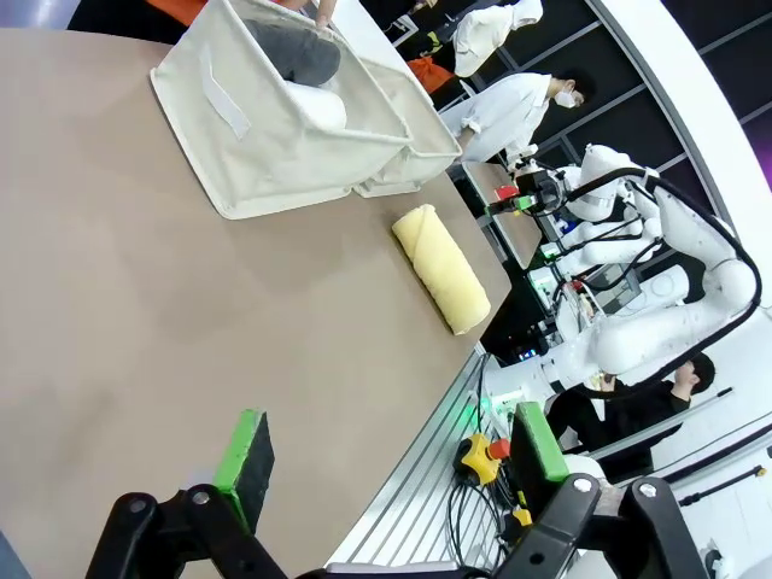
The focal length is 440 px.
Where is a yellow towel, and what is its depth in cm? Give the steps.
Location: (440, 264)
Endpoints: (408, 212), (477, 323)
Size in the image = √((477 - 408)² + (323 - 212)²) = 131 px
True size ≈ 20.8 cm
Distance = focal length × true size / size in the image = 440 × 20.8 / 131 = 69.9 cm
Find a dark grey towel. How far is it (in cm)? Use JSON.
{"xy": [306, 59], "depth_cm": 49.7}
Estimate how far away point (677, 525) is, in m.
0.075
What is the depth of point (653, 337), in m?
0.818
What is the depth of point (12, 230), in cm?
22.8
